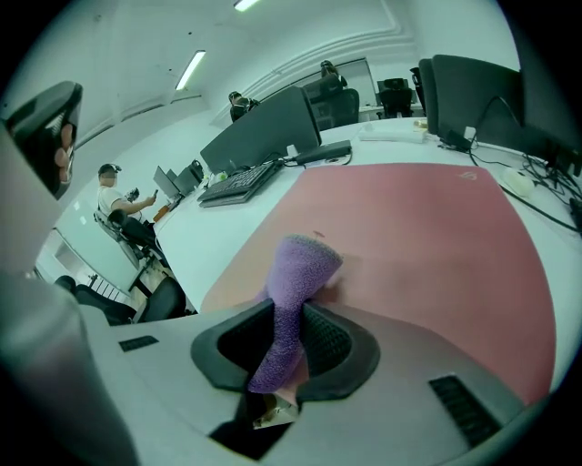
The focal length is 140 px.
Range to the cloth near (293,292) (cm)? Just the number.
9.3
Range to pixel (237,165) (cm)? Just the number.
72.3
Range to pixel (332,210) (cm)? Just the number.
21.2
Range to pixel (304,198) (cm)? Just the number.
26.9
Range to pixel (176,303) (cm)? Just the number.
66.3
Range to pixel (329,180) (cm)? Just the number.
28.2
